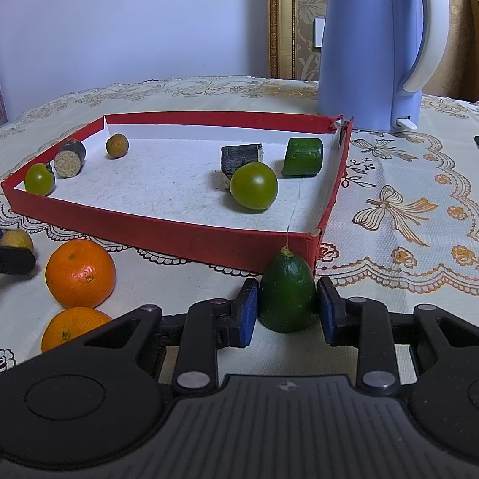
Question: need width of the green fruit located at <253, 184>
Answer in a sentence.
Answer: A grasp on the green fruit located at <253, 184> requires a jaw opening of about 35mm.

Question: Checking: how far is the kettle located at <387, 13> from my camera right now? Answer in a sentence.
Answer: The estimated depth of the kettle located at <387, 13> from the camera is 304mm.

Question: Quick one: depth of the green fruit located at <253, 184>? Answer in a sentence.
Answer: In camera coordinates, the green fruit located at <253, 184> has a depth of 222mm.

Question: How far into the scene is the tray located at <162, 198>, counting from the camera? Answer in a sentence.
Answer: The tray located at <162, 198> lies at roughly 254mm from the camera.

